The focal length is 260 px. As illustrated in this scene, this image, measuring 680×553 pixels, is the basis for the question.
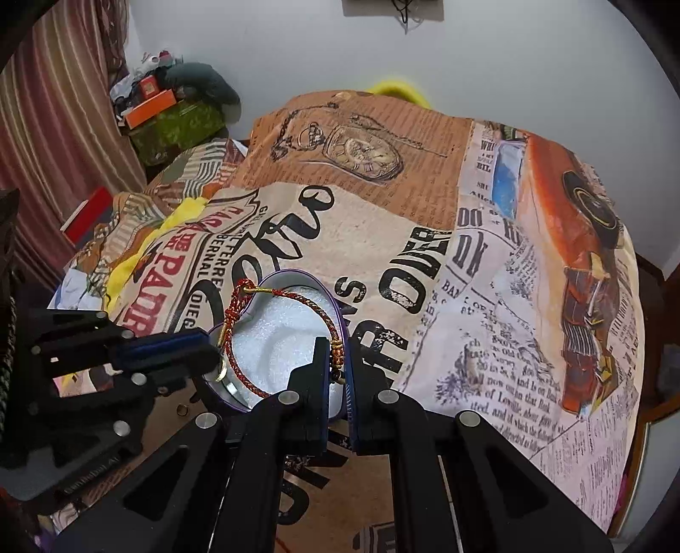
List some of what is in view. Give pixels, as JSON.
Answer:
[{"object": "red-and-gold braided cord bracelet", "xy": [272, 323]}]

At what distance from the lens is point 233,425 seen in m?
0.07

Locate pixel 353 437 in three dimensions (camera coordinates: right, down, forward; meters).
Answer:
(0.007, 0.047, 0.068)

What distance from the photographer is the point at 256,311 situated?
0.18 m

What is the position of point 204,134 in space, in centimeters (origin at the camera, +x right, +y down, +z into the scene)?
(-74.7, -86.4, 124.4)

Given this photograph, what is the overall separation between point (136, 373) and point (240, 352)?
8.1cm

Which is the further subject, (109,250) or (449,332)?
(109,250)

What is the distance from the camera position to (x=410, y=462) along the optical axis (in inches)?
2.03

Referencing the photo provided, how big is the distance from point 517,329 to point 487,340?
0.05m

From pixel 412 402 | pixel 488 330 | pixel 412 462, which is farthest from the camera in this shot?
pixel 488 330

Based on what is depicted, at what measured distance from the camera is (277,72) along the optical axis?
3.320 feet

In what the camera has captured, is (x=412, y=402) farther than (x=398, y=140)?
No

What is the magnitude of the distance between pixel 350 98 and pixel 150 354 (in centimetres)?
56.9

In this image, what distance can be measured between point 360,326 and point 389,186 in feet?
0.72

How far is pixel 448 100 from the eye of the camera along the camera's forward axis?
857 mm

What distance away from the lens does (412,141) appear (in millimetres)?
423

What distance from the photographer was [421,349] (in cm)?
18.2

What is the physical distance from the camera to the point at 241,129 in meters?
1.40
